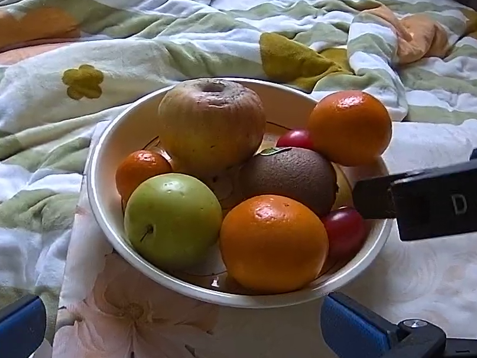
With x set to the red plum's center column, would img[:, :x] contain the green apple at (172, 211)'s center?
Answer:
Yes.
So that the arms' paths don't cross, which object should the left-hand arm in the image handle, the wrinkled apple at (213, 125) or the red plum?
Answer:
The wrinkled apple.
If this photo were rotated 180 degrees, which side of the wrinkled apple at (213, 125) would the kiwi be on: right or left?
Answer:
Left.
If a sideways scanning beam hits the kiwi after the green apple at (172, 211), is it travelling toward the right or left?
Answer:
Right.
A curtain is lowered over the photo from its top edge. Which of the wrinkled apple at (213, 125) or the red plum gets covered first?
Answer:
The wrinkled apple.
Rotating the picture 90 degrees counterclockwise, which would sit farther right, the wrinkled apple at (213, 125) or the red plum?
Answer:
The red plum.
